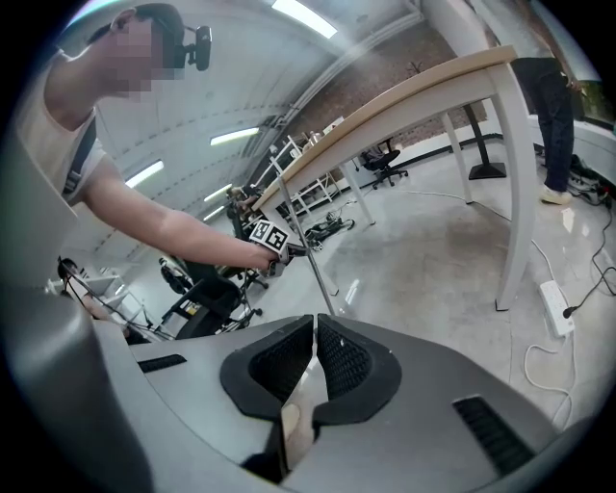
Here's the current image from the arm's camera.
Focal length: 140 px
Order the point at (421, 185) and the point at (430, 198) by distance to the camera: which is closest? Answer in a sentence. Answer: For the point at (421, 185) versus the point at (430, 198), closer to the camera is the point at (430, 198).
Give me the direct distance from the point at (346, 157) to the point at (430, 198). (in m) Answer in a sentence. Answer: Between the point at (346, 157) and the point at (430, 198), the distance is 1.36m.
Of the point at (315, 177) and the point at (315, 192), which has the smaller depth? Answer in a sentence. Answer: Comparing how far the point at (315, 177) and the point at (315, 192) are from the camera, the nearer is the point at (315, 177).
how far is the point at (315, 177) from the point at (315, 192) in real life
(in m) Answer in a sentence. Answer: In the real scene, the point at (315, 192) and the point at (315, 177) are separated by 4.19m, point to point.
